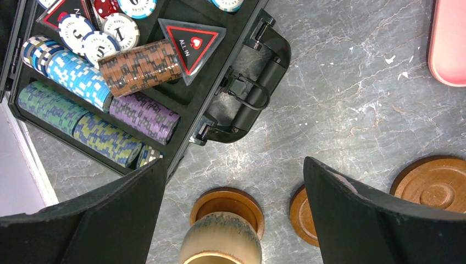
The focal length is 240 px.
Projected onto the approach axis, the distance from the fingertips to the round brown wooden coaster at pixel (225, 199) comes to 6 cm.
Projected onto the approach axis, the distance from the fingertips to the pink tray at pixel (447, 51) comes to 15 cm.
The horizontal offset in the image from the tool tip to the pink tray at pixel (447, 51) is 24 cm right.
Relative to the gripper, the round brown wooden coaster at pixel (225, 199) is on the left.
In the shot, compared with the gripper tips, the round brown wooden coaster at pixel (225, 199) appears lower.
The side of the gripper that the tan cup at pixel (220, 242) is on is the left.
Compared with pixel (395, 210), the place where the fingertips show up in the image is higher.
